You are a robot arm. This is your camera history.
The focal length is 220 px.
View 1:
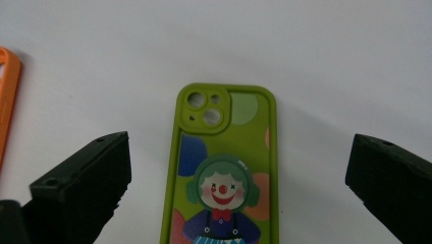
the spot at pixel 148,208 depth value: 15.4cm
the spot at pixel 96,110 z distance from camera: 17.7cm
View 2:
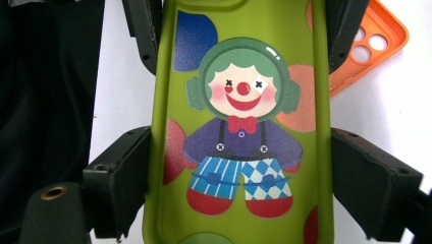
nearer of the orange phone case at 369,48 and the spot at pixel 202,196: the spot at pixel 202,196
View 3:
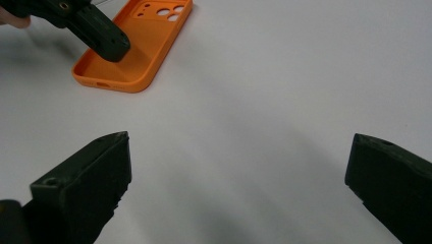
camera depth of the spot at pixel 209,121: 17.0cm
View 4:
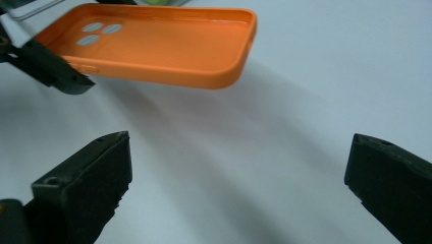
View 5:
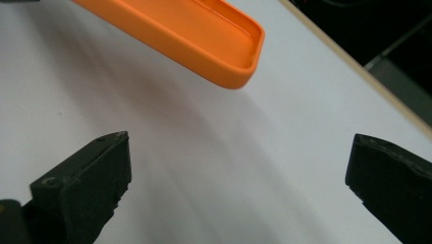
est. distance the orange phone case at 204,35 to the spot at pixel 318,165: 15.4cm
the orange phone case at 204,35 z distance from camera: 12.6cm
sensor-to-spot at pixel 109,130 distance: 14.7cm
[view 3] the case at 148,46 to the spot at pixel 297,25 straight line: 15.6cm
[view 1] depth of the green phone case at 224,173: 15.1cm
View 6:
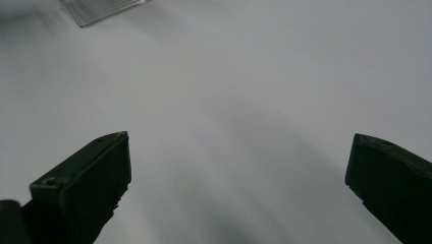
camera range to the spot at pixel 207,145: 17.0cm
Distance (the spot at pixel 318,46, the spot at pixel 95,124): 23.1cm
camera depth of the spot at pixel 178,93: 20.7cm
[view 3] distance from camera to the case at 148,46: 22.6cm
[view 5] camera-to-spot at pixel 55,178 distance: 5.5cm
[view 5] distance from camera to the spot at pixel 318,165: 20.2cm
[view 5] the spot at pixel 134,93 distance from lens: 17.0cm
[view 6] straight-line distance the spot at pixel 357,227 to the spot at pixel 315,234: 2.5cm
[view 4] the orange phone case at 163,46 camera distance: 15.6cm
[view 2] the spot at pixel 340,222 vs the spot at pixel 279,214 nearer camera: the spot at pixel 279,214
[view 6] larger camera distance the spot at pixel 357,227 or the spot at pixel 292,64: the spot at pixel 292,64
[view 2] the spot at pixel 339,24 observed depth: 8.5cm
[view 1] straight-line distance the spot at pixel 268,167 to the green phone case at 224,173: 3.1cm
